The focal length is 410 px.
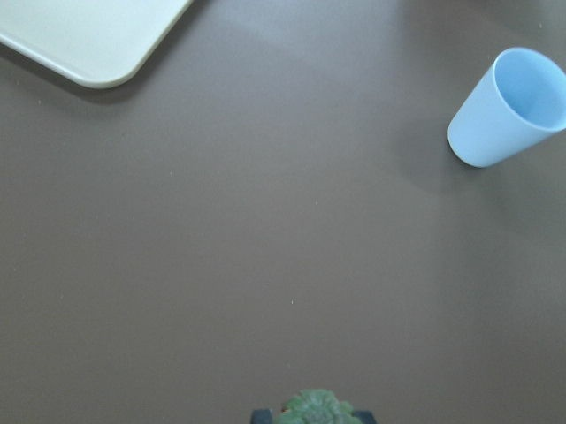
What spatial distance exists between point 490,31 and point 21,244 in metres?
0.518

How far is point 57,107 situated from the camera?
0.337 m

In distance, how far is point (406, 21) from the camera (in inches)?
17.85

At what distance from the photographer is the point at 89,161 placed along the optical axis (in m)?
0.325

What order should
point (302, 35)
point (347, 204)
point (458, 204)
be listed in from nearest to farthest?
point (347, 204) → point (458, 204) → point (302, 35)

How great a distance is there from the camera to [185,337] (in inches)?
11.55

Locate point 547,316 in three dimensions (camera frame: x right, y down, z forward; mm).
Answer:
(232, 90, 360)

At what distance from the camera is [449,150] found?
0.399 m

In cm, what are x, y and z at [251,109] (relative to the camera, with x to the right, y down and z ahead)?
(-2.9, -9.5, 37.2)

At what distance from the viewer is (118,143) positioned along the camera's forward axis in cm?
33.5

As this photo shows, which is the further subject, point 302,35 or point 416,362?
point 302,35

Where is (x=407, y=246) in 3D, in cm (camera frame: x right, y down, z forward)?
(10.7, 2.8, 35.4)

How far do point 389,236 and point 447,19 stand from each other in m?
0.282

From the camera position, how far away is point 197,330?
0.297 m

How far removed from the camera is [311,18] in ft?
1.400

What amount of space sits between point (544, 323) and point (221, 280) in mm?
282

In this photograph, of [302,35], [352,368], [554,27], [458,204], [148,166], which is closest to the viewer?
[352,368]

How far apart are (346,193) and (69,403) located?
258 mm

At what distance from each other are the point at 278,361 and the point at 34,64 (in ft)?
1.043

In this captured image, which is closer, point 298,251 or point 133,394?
point 133,394

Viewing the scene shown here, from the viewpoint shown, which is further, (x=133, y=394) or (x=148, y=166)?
(x=148, y=166)

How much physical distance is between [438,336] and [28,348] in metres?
0.300

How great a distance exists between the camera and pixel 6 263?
286 mm
